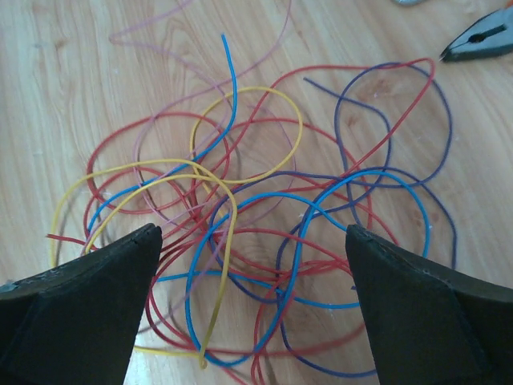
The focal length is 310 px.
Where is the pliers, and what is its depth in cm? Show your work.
Location: (489, 38)
Edge pixels: (473, 24), (493, 57)
Span in the image = sqrt((493 - 473)^2 + (57 - 24)^2) = 39 px
True span: about 2.7 cm
Depth = focal length * true span / span in the image = 310 * 2.7 / 39 = 21.5 cm
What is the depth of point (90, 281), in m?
0.088
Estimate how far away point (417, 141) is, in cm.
20.1
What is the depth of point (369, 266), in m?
0.121
